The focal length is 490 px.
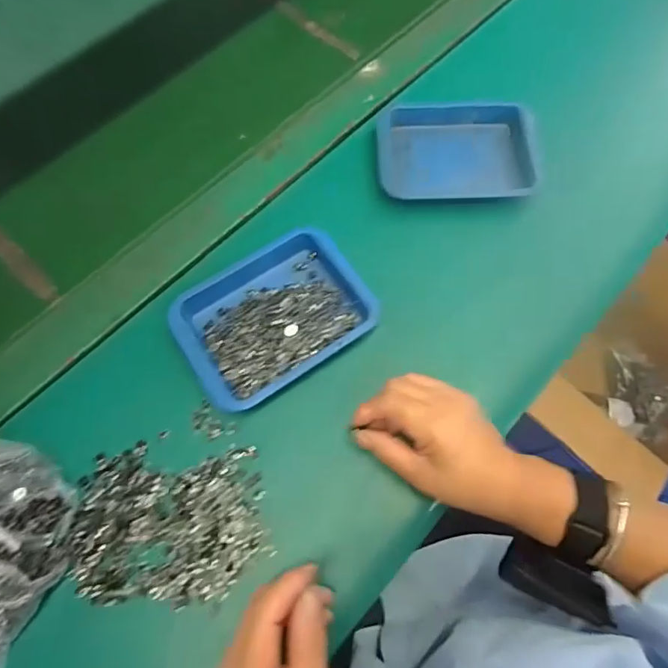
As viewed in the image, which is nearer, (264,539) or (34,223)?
(264,539)

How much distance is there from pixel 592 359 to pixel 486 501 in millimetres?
996

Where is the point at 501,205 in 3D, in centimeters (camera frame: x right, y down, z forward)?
(17.9, -13.7, 51.5)

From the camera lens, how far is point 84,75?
22.06 inches

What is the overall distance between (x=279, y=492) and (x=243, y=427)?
0.06 meters

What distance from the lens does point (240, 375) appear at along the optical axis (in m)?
0.41

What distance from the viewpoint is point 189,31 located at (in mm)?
628

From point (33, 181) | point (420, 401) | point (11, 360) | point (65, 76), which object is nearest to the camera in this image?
point (420, 401)

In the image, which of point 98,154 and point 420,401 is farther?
point 98,154

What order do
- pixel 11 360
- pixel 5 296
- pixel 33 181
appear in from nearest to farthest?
pixel 11 360 → pixel 33 181 → pixel 5 296

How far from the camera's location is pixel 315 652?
29.8cm

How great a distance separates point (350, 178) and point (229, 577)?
37.5 centimetres

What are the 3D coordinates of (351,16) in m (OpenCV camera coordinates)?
(0.021, -0.371, 0.560)

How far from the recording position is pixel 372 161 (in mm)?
497

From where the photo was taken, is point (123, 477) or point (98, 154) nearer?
point (123, 477)

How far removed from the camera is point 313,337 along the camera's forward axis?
0.42 metres

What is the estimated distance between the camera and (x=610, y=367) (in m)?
1.16

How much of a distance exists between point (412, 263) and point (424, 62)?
22.2 cm

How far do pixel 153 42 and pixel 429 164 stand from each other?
388 mm

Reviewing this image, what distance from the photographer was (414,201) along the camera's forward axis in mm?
515

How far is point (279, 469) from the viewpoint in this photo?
39.1cm

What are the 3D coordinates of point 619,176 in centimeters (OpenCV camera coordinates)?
(28.9, -16.0, 48.4)

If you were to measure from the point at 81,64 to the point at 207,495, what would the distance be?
50.4 cm
